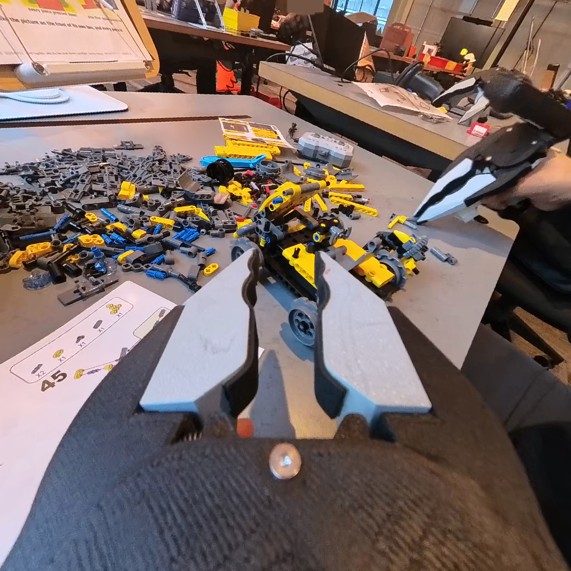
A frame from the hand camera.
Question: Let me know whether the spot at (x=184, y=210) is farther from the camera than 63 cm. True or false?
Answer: False

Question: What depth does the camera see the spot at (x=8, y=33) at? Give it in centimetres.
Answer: Around 29 cm

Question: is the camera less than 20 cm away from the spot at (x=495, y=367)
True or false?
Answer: False

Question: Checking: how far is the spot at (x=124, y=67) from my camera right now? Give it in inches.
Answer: Around 16 in

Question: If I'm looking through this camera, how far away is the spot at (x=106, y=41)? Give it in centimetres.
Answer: Around 39 cm

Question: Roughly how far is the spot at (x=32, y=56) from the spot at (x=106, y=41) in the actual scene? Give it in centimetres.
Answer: Around 13 cm

